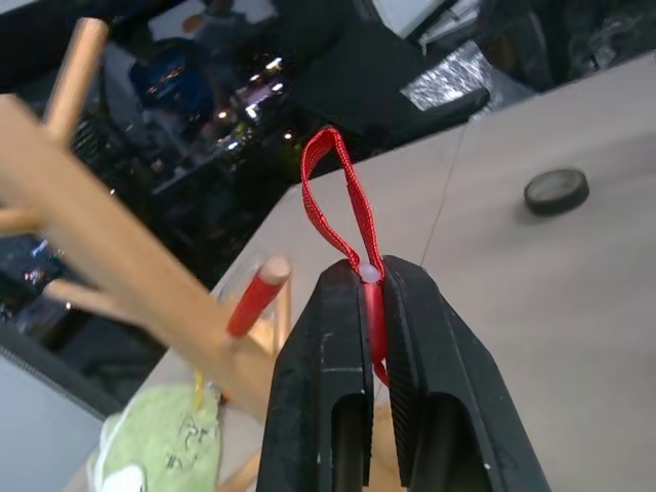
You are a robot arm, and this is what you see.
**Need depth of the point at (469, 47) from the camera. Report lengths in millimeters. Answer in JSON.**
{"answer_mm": 1152}

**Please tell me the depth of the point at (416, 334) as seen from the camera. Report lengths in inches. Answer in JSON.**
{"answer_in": 2.7}

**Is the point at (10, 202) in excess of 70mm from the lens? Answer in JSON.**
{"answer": true}

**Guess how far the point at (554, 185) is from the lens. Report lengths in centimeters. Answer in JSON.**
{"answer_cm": 37.5}

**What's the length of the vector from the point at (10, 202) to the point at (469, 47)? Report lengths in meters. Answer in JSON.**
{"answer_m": 1.279}

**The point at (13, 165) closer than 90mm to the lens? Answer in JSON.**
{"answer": false}

